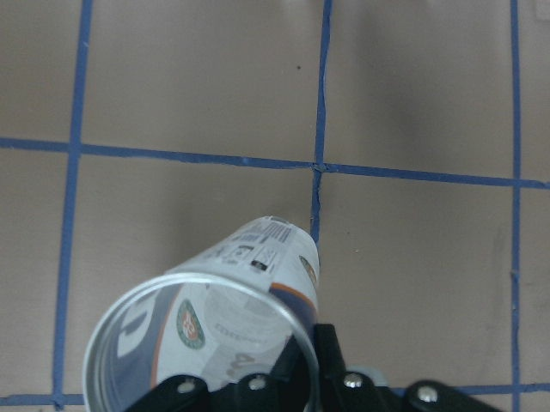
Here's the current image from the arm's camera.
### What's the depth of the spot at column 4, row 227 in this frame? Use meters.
0.371 m.

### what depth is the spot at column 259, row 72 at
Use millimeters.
421 mm.

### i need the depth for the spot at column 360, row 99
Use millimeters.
439 mm.

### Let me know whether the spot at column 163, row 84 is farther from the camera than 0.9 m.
No.

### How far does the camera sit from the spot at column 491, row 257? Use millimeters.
458 mm.

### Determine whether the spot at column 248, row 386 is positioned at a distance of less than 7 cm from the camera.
No.

